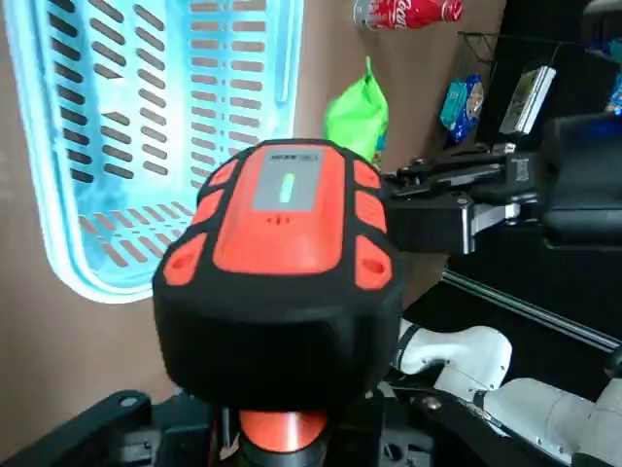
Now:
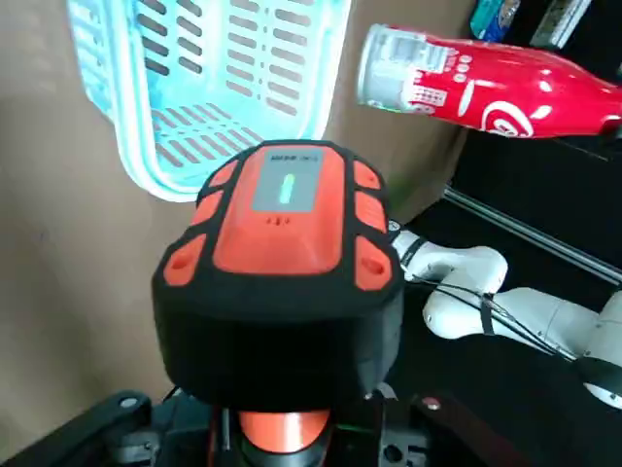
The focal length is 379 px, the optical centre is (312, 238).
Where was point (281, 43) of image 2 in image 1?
[236, 143]
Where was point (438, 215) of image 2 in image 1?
[438, 298]
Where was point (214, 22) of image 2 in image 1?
[178, 129]
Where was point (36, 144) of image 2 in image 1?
out of view
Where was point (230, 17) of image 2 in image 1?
[192, 123]
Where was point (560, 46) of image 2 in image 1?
[526, 131]
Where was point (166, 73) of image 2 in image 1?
[130, 176]
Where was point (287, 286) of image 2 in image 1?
on the gripper
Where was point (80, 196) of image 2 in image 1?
[35, 299]
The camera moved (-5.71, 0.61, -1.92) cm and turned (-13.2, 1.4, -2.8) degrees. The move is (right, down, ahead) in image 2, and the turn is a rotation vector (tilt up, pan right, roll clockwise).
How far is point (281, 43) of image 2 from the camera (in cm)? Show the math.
In image 1: (236, 143)
Lens distortion: small
Without the rotation = (236, 143) rotated by (13.2, -1.4, 2.8) degrees = (226, 37)
Shift in x = 226 − 281 = -55 px
Pixels from centre = 226 − 312 = -86 px
Depth = (focal length × move right − pixels from centre × move ahead) / shift = (379 × (-5.71) − (-86) × (-1.92)) / (-55) = (-2164.09 − 165.12) / (-55) = -2329.21 / (-55) = 42.3 cm
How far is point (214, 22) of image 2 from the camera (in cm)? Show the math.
In image 1: (178, 129)
Lens distortion: small
Without the rotation = (178, 129) rotated by (13.2, -1.4, 2.8) degrees = (161, 16)
Shift in x = 161 − 214 = -53 px
Pixels from centre = 161 − 312 = -151 px
Depth = (focal length × move right − pixels from centre × move ahead) / shift = (379 × (-5.71) − (-151) × (-1.92)) / (-53) = (-2164.09 − 289.92) / (-53) = -2454.01 / (-53) = 46.3 cm
